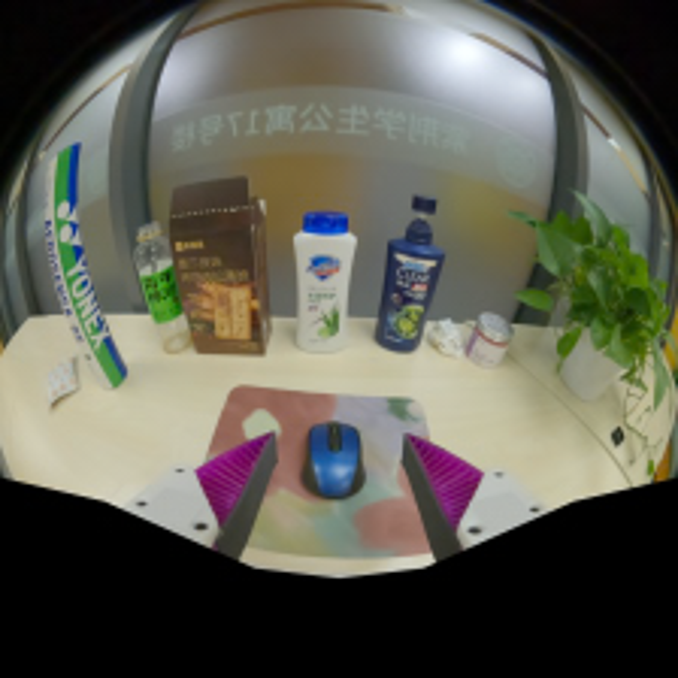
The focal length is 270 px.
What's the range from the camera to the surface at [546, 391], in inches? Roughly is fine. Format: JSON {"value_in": 14}
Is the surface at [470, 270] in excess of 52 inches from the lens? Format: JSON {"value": false}
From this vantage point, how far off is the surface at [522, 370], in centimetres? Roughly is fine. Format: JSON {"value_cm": 40}
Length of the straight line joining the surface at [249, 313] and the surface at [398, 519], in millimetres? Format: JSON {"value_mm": 311}
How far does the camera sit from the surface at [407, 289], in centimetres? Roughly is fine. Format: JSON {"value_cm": 35}
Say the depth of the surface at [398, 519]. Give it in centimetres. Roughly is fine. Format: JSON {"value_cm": 21}
